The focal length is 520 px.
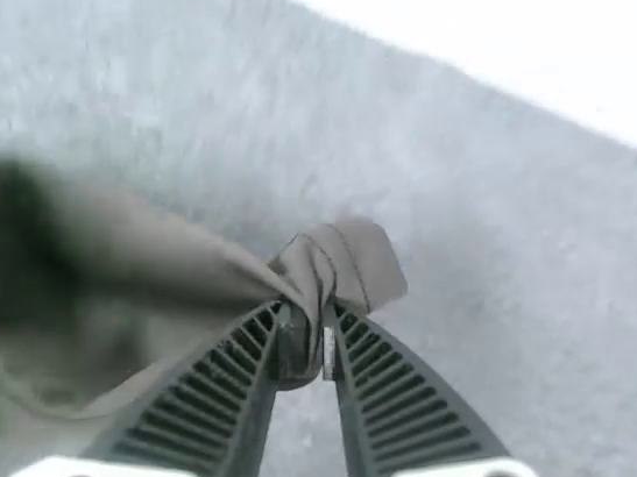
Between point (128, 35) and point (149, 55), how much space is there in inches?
0.88

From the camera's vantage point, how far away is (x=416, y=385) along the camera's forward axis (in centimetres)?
10.1

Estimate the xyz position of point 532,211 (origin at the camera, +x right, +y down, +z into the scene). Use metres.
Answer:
(0.183, -0.023, 0.440)

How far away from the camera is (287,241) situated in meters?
0.385

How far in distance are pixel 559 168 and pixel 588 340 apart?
0.153 metres

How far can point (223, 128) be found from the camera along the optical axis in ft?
1.315

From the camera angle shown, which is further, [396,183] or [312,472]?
[396,183]

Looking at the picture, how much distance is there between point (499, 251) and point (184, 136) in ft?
0.857

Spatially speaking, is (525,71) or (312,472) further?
(525,71)

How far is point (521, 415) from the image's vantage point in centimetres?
38.1

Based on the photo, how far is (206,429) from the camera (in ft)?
0.294

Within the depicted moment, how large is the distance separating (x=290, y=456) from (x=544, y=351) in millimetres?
208

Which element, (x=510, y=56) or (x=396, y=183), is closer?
(x=396, y=183)

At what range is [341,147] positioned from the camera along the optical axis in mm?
419

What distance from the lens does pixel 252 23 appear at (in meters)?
0.435

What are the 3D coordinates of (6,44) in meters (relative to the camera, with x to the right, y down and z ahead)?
(-0.223, -0.139, 0.385)

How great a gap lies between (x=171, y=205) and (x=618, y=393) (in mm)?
369

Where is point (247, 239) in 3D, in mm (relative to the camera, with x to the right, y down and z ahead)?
(-51, 0, 379)

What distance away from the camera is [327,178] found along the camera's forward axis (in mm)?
407

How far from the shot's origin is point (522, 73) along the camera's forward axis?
0.475 metres

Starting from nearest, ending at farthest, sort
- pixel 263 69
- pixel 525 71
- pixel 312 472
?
pixel 312 472, pixel 263 69, pixel 525 71

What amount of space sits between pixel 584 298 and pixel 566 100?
0.187m

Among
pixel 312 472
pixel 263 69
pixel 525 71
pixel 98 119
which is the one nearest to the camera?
pixel 312 472
